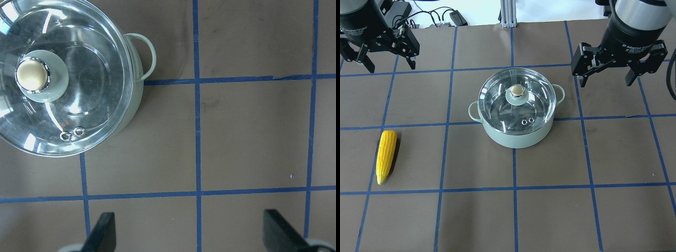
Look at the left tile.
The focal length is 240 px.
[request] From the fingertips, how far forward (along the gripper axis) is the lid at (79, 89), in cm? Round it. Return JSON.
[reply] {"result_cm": 23}
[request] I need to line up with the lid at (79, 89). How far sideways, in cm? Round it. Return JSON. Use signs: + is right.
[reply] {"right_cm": -15}
